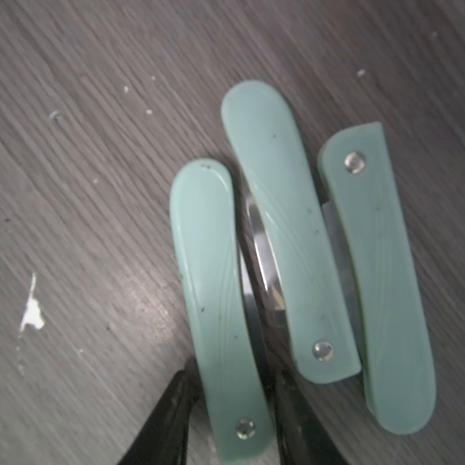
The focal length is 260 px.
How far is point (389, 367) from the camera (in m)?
0.09
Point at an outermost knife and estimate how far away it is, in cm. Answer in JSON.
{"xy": [209, 289], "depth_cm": 8.2}
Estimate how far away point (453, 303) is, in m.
0.09
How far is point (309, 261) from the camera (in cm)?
8.5
